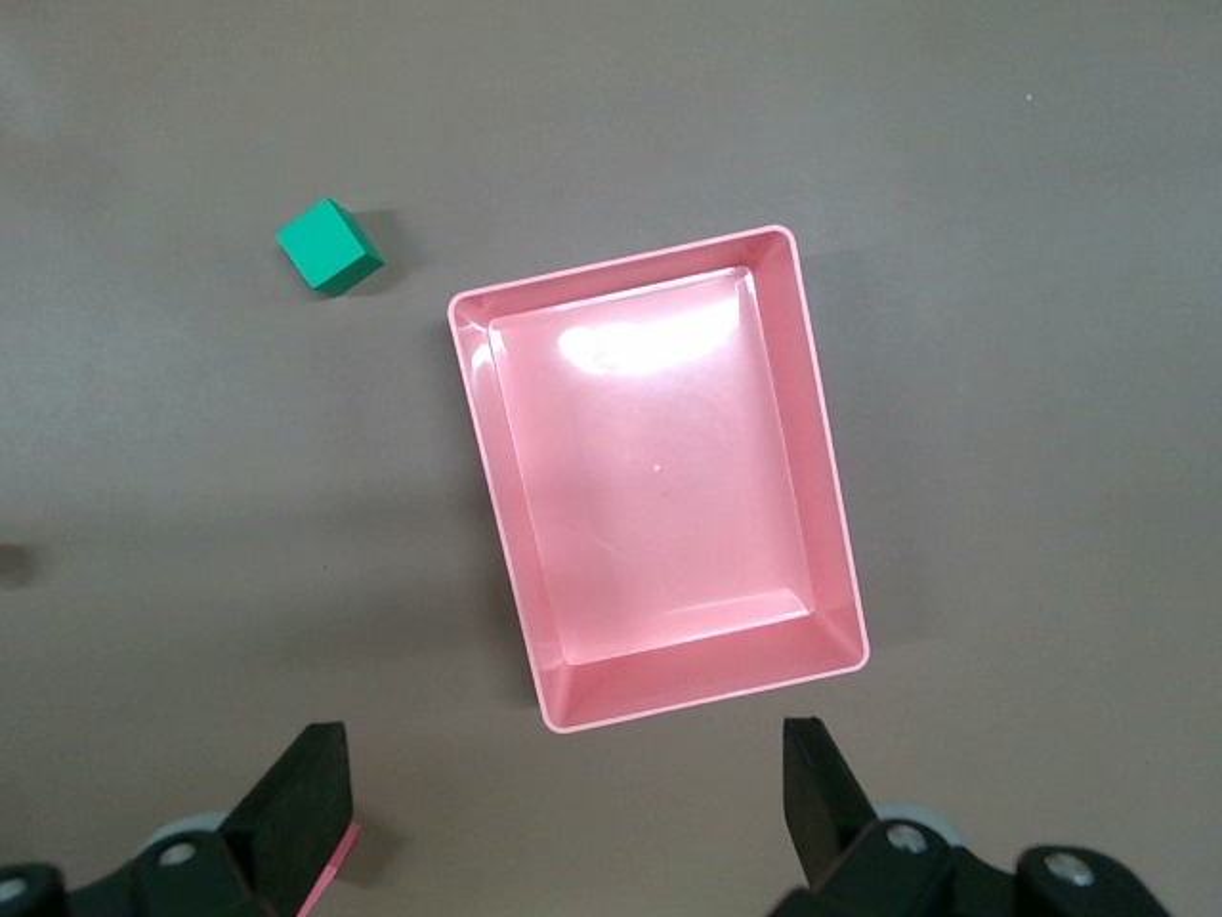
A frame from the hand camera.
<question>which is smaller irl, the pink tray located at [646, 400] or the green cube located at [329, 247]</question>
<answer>the green cube</answer>
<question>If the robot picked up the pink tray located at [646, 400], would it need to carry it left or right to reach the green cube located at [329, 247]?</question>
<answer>left</answer>
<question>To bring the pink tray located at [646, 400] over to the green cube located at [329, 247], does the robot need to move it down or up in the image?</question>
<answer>up</answer>
